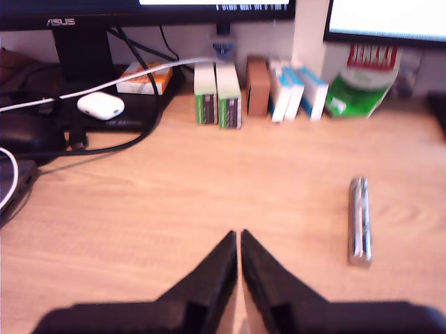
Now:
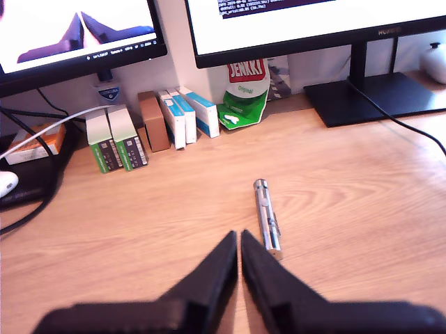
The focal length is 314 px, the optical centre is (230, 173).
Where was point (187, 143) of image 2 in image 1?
[284, 118]
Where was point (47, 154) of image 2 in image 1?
[152, 92]
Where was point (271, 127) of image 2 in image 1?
[381, 126]
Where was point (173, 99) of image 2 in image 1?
[283, 68]
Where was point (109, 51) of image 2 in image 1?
[238, 6]
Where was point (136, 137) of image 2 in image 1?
[239, 99]
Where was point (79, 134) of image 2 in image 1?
[183, 81]
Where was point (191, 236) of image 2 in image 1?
[273, 211]
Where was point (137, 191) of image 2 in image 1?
[227, 150]
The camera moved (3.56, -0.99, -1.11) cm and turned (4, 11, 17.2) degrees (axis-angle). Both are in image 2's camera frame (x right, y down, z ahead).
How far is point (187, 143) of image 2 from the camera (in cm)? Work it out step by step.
Match in image 1: (284, 118)
Lens distortion: small
Without the rotation = (284, 118) rotated by (-4, -11, -17.2) degrees = (209, 136)
Shift in x = 209 - 187 = 22 px
Pixels from centre = 209 - 230 = -21 px
Depth = (focal length * move right - pixels from centre * move ahead) / shift = (314 * 3.56 - (-21) * (-1.11)) / 22 = (1117.84 - 23.31) / 22 = 1094.53 / 22 = 49.8 cm
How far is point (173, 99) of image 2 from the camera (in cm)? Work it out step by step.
Match in image 1: (283, 68)
Lens distortion: small
Without the rotation = (283, 68) rotated by (-4, -11, -17.2) degrees = (193, 90)
Shift in x = 193 - 173 = 20 px
Pixels from centre = 193 - 230 = -37 px
Depth = (focal length * move right - pixels from centre * move ahead) / shift = (314 * 3.56 - (-37) * (-1.11)) / 20 = (1117.84 - 41.07) / 20 = 1076.77 / 20 = 53.8 cm
